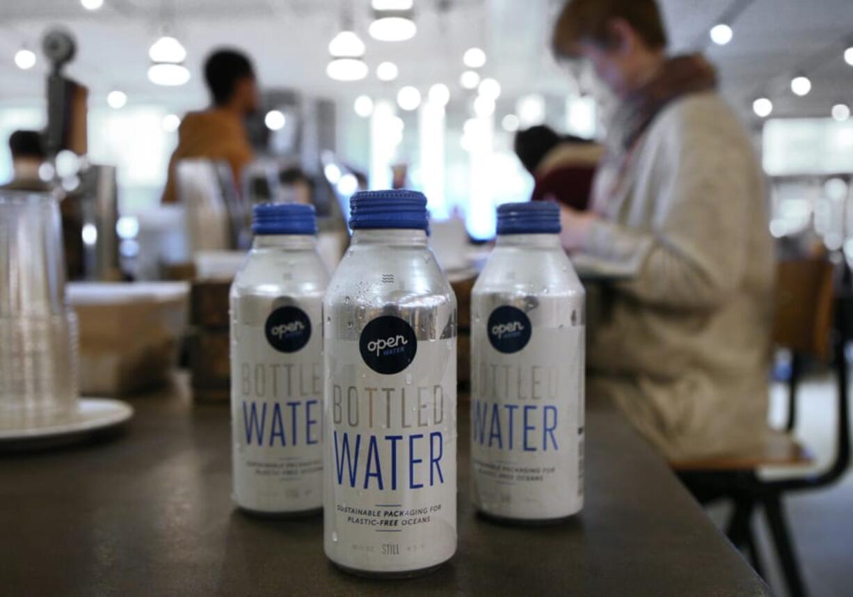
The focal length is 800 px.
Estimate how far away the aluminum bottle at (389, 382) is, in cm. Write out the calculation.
Edges: (391, 190), (389, 573)
Real size: about 24.4 cm
Apparent size = sqrt((391 - 389)^2 + (573 - 190)^2) = 383 px
Distance = focal length * real size / apparent size = 800 * 24.4 / 383 = 51.0 cm
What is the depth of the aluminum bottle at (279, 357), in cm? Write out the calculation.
Edges: (281, 203), (271, 514)
Real size: about 24.6 cm
Apparent size = sqrt((281 - 271)^2 + (514 - 203)^2) = 311 px
Distance = focal length * real size / apparent size = 800 * 24.6 / 311 = 63.3 cm
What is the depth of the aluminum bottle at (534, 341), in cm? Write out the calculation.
Edges: (528, 201), (528, 521)
Real size: about 24.8 cm
Apparent size = 521 - 201 = 320 px
Distance = focal length * real size / apparent size = 800 * 24.8 / 320 = 62.0 cm
